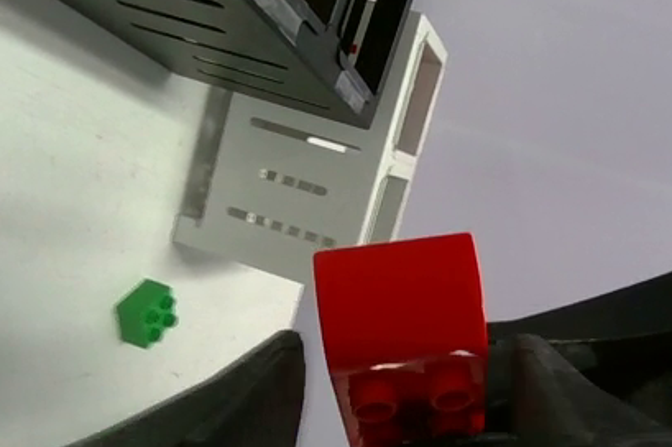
1. I need to know whether the small green brick is less than 0.5 m from the hand's fingertips. Return a boolean.
True
